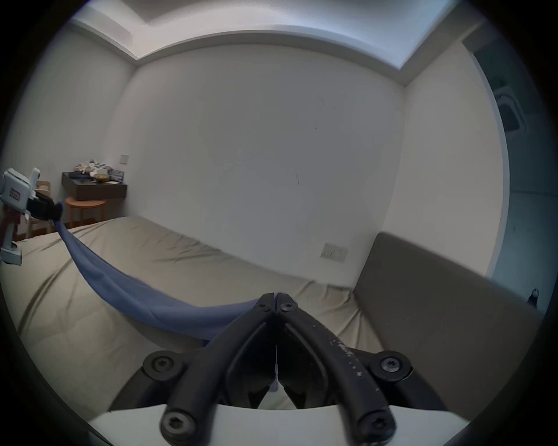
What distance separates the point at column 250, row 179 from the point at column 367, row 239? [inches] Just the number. 36.0
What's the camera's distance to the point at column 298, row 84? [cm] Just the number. 94.2
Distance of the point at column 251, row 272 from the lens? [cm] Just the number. 100.9
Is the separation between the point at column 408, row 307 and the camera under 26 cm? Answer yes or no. No.
